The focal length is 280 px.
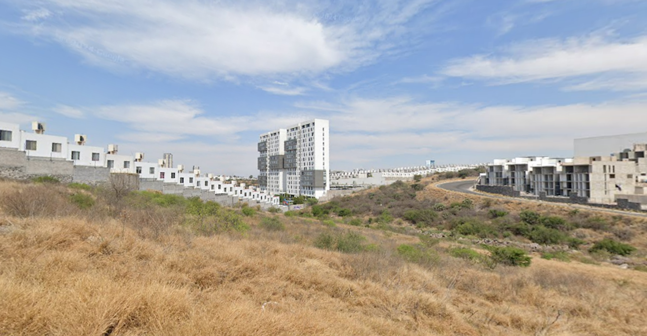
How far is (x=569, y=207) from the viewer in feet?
116

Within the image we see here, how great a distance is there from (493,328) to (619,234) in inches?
1227

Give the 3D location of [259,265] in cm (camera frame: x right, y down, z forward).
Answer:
(-156, 237, 684)

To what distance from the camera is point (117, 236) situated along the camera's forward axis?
21.9 ft

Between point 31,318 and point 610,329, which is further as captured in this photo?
point 610,329

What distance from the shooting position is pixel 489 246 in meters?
21.3

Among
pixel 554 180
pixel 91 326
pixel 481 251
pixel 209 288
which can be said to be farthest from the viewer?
pixel 554 180

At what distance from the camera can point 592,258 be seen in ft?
66.7

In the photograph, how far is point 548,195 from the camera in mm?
43406

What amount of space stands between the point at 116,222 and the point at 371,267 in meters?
8.19

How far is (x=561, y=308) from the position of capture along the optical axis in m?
7.80

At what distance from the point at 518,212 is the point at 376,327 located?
39791 millimetres

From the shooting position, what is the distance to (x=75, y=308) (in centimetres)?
318

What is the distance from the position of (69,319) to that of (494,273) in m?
13.4

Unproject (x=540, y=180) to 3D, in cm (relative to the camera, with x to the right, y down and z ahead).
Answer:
(3548, 209, 4584)

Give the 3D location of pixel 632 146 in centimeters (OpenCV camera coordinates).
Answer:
(5529, -386, 5019)

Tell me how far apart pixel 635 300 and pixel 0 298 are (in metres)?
15.1

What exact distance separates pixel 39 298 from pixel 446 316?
6.91 m

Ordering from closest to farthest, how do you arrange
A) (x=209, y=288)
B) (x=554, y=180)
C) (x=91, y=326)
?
(x=91, y=326)
(x=209, y=288)
(x=554, y=180)

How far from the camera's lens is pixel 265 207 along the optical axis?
5259 centimetres

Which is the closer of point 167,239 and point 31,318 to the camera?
point 31,318

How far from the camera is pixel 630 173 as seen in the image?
125ft
